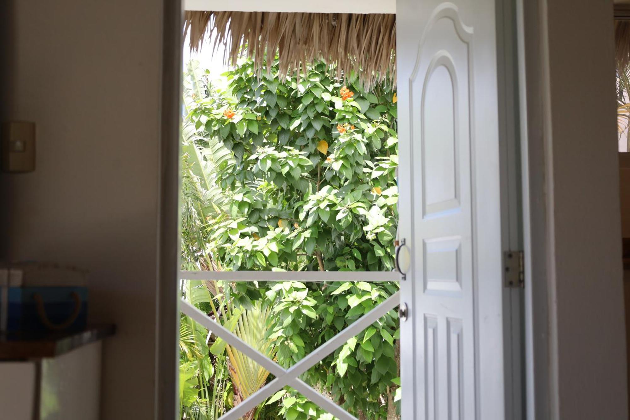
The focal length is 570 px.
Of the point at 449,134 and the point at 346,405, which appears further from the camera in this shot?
the point at 346,405

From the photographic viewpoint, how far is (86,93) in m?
1.23

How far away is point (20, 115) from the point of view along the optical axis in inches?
48.4

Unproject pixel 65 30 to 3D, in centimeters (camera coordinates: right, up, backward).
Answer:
(-55, 39, -124)

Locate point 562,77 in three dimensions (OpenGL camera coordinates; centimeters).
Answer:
(60, 32, -139)

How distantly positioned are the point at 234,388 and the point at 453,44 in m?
4.20

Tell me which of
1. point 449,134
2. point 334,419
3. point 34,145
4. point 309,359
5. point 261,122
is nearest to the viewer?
point 34,145

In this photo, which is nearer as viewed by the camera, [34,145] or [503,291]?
[34,145]

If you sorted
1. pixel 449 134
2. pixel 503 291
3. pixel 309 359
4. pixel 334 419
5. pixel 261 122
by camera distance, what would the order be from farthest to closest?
pixel 261 122 → pixel 334 419 → pixel 309 359 → pixel 449 134 → pixel 503 291

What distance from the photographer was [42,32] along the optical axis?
4.06 feet

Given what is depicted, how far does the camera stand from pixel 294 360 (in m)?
4.62

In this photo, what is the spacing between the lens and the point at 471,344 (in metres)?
1.61

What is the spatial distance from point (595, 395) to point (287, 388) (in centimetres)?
362

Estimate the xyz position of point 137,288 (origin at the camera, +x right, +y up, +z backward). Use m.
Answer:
(-0.38, -0.17, -1.21)

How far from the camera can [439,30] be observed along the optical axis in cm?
190

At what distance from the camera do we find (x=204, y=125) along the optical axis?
5137 mm

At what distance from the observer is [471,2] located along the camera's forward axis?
5.47ft

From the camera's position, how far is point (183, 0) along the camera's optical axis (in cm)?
136

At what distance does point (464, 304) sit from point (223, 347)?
11.2ft

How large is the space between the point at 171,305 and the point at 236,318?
12.1 ft

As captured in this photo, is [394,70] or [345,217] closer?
[394,70]

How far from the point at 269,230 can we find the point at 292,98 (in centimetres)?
127

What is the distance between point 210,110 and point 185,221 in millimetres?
1100
